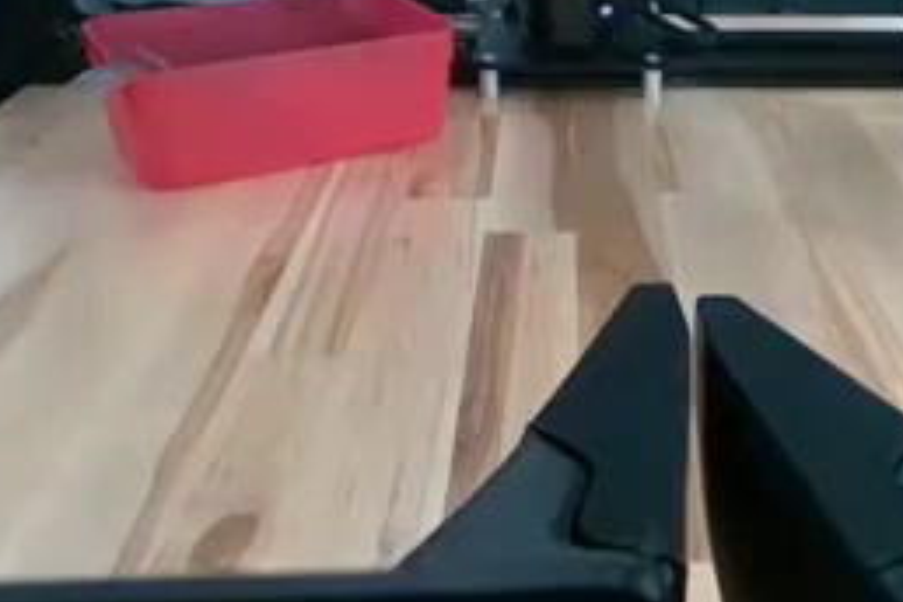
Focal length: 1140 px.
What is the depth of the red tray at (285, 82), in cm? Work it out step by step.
True span ≈ 18.3 cm
Edges: (105, 106), (448, 63)
Apparent span = sqrt((448 - 105)^2 + (106 - 63)^2) = 346 px
Distance = focal length * true span / apparent span = 1140 * 18.3 / 346 = 60.3 cm
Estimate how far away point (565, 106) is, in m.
0.72
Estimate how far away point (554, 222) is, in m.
0.57
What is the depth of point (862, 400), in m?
0.08
